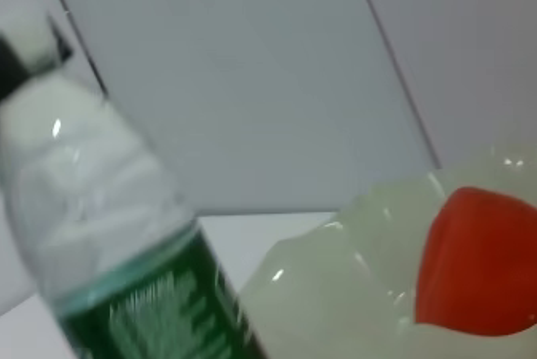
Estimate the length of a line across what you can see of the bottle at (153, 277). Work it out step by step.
Physical size: about 5.6 cm
Edge pixels: (60, 324), (209, 249)
Size in the image = sqrt((209 - 60)^2 + (324 - 249)^2) = 167 px
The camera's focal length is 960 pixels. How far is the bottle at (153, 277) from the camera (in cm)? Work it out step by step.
Distance from the camera = focal length * physical size / size in the image = 960 * 5.6 / 167 = 32.2 cm
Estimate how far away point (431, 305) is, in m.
0.429
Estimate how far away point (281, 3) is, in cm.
68.6
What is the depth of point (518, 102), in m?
0.566
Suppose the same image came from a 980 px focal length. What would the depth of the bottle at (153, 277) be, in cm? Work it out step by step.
Distance from the camera = focal length * physical size / size in the image = 980 * 5.6 / 167 = 32.9 cm
